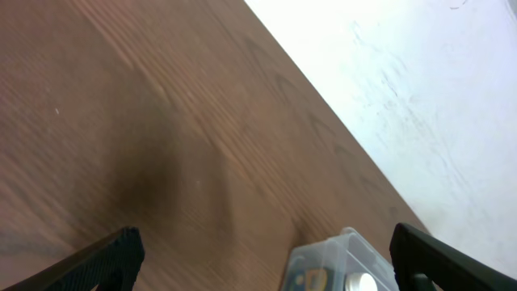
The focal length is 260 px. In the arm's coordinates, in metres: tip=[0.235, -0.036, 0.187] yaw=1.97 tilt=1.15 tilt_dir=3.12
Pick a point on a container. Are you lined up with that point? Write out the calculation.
Container: at (327, 259)
Where the gripper would land, going straight down: (99, 269)
Gap right in the image ≈ 0.224 m
Gap up in the image ≈ 0.022 m
Image right, in the arm's axes = (cos(yaw), sin(yaw)) = (cos(1.97), sin(1.97)) = (-0.389, 0.921)
Image up, in the arm's axes = (-sin(yaw), cos(yaw)) = (-0.921, -0.389)
Move = gap right × image right + gap up × image up = 0.224 × (-0.389, 0.921) + 0.022 × (-0.921, -0.389) = (-0.107, 0.198) m
New position = tip + move = (0.235, -0.036) + (-0.107, 0.198) = (0.128, 0.162) m
Distance to move = √((-0.107)² + 0.198²) = 0.225 m
Lined up (within 0.02 m)? 0.225 ≥ 0.02, so no
